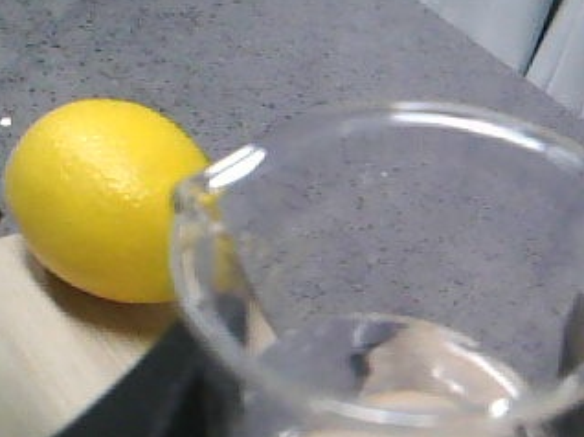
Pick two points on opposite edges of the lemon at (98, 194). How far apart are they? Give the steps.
Actual size ≈ 6.7 cm
Edge pixels: (75, 286), (123, 100)
Apparent size = √((123 - 75)² + (286 - 100)²) = 192 px
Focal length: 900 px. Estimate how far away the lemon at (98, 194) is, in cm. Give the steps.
Depth = focal length × actual size / apparent size = 900 × 6.7 / 192 = 31.4 cm
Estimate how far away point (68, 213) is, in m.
0.296
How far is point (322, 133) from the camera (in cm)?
11.3
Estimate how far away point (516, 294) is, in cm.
12.4
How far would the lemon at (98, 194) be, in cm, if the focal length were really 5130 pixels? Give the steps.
Depth = focal length × actual size / apparent size = 5130 × 6.7 / 192 = 179.0 cm
